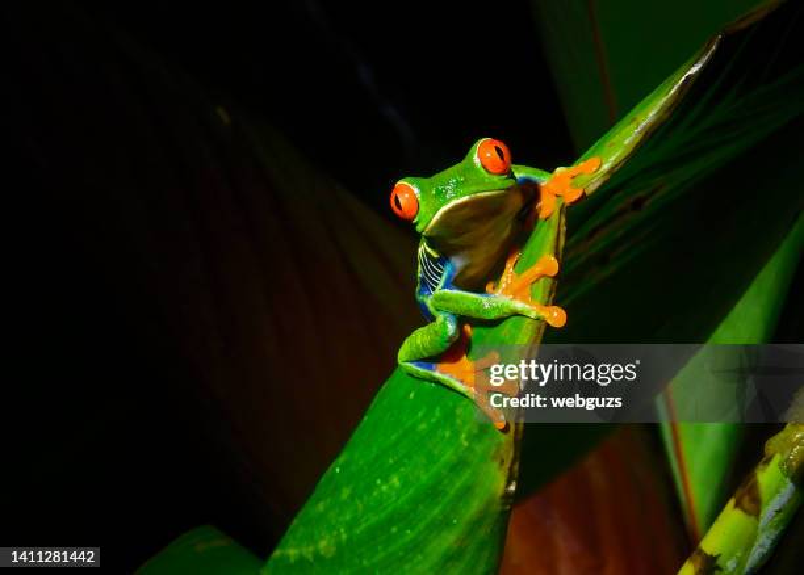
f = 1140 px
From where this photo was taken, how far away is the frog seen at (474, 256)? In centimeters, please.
21
